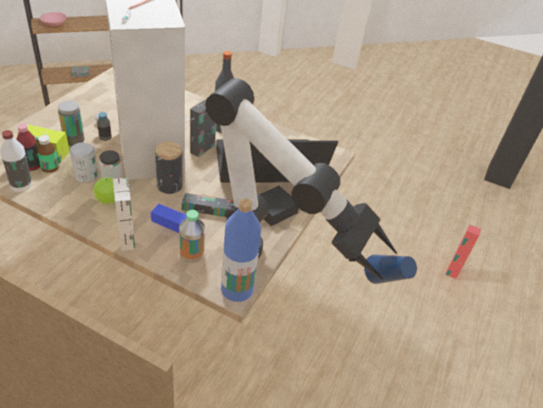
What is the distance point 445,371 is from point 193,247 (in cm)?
152.4

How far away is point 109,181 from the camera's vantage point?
155.9cm

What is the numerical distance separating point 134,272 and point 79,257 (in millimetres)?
303

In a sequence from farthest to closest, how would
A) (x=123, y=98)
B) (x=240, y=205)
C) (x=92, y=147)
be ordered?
(x=92, y=147) → (x=123, y=98) → (x=240, y=205)

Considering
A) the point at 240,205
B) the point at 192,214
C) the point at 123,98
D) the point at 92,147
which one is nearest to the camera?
the point at 240,205

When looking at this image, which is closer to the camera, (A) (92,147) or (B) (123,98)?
(B) (123,98)

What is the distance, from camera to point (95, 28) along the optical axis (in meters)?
2.661

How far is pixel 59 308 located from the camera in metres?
1.024

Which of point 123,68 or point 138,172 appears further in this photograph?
point 138,172

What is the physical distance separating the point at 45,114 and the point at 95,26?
96.4 cm

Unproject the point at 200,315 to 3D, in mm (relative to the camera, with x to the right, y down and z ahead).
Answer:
(-334, 525, 2463)

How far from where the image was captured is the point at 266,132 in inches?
46.77

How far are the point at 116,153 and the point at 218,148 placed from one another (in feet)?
1.226

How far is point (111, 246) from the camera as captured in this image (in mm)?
1470

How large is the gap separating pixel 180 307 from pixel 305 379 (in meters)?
0.672

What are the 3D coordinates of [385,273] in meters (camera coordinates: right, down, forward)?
(0.269, 0.164, 1.256)

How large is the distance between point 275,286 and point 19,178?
4.667ft

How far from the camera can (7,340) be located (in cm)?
127.6

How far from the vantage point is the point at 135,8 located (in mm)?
1463

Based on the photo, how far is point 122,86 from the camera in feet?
4.808

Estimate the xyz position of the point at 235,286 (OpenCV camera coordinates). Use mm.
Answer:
(-92, 211, 1337)

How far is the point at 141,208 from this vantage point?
62.88 inches
